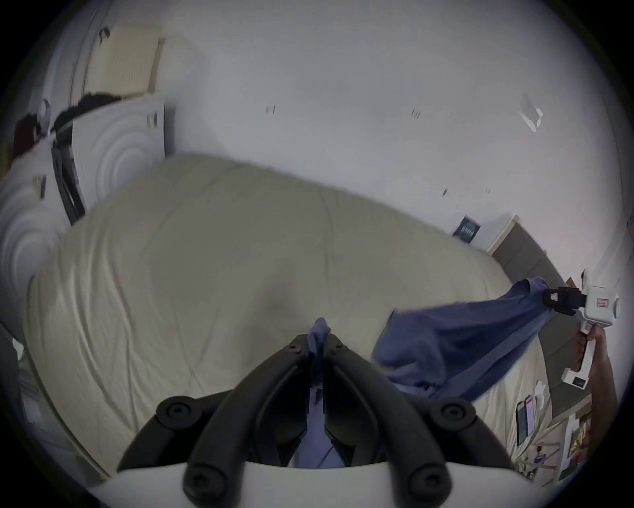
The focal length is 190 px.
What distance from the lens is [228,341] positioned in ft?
0.979

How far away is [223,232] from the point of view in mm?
517

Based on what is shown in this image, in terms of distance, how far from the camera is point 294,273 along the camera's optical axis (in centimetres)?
47.5

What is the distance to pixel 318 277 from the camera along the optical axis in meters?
0.482

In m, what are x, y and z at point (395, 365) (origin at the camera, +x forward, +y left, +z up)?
(0.348, -0.174, -0.245)

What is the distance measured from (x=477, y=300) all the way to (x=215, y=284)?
928 mm

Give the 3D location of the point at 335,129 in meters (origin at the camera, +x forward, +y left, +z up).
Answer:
(0.722, -0.083, 0.562)

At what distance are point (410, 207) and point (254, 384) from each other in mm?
1034

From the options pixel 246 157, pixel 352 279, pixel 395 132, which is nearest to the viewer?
pixel 352 279

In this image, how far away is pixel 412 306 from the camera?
1.589 feet

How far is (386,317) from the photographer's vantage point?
0.434 meters

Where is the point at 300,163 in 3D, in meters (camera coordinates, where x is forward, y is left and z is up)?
(0.834, 0.082, 0.440)

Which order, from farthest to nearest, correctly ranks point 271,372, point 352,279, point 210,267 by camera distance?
1. point 352,279
2. point 210,267
3. point 271,372

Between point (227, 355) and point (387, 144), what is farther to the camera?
point (387, 144)

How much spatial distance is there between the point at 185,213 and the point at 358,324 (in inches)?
25.03

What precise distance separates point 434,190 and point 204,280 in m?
1.059

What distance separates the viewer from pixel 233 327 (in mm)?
322

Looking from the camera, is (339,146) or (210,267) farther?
(339,146)

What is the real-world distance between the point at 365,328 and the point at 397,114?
0.865 m

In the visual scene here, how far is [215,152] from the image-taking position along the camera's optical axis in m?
0.826

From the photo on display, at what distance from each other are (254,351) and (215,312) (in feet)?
0.373

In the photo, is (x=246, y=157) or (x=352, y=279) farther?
(x=246, y=157)

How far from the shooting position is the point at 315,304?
1.369 ft
